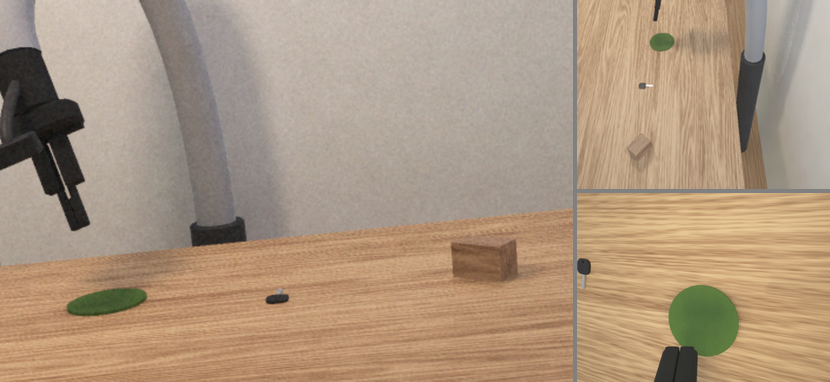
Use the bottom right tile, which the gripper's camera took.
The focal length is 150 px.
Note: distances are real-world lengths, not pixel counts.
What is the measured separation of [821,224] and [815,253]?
1.11 inches

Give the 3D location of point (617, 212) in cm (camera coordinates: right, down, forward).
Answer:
(-12.7, -11.0, 22.3)

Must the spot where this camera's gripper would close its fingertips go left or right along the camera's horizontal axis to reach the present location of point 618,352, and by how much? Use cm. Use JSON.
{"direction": "left", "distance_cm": 12.6}

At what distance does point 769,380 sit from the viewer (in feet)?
0.61

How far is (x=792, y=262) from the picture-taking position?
0.542 ft

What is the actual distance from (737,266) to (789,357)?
0.12m

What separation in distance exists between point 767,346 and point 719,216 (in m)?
0.17

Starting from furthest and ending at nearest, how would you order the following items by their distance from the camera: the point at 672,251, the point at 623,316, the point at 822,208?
the point at 623,316
the point at 672,251
the point at 822,208

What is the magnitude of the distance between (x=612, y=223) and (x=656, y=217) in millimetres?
76

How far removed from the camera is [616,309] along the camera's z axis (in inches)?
9.65

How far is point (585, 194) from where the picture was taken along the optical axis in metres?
0.24

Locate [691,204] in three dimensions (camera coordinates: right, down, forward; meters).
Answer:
(-0.015, -0.104, 0.190)

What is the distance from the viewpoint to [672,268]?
0.21 m

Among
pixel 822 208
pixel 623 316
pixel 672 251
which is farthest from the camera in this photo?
pixel 623 316

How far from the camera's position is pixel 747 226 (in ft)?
0.57

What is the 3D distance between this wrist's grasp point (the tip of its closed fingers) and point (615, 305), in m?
0.19

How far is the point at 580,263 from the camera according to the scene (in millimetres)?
253

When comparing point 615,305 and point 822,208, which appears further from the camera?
point 615,305

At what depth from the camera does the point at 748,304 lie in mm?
184

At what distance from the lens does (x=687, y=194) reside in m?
0.19

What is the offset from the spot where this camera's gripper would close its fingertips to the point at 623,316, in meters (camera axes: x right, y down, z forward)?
(-0.112, 0.000, 0.139)

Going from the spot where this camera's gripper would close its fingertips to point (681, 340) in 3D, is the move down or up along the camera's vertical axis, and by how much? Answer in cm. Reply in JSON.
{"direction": "down", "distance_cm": 2.8}

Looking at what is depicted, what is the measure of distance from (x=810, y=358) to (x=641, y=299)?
22.9 centimetres

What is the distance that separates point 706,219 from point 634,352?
229 mm

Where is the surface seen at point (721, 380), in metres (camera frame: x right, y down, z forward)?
(0.024, 0.126, 0.206)

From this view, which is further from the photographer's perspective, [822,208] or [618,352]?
[618,352]
